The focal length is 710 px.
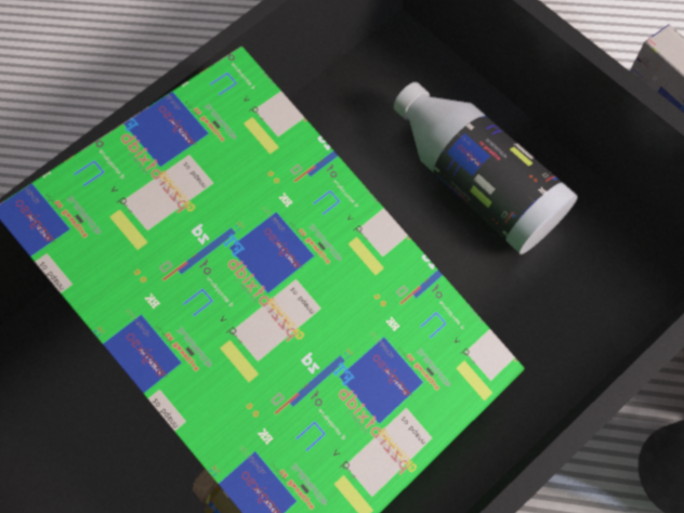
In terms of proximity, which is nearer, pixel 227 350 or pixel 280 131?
pixel 227 350

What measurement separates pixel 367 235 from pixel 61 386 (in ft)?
0.981

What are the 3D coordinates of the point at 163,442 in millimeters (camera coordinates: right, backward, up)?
(-143, -570, -149)

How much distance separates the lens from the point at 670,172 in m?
0.540

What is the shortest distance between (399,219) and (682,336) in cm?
25.2

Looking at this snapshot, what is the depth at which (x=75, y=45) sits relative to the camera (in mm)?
717

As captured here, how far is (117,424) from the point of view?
57.8 cm

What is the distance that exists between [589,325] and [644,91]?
0.611 ft

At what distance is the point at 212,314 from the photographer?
0.451 m

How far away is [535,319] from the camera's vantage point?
0.582m

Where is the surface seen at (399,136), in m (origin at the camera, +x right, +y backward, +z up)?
(0.053, -0.650, 0.109)

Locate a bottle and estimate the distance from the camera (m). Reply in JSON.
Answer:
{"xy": [485, 167], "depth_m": 0.566}

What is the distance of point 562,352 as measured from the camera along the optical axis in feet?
1.873

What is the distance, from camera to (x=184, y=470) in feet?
1.842

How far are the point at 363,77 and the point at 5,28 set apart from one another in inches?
14.62

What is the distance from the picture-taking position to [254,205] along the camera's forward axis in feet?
1.562

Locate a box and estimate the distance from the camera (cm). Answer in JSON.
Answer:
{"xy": [263, 306], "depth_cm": 45.9}
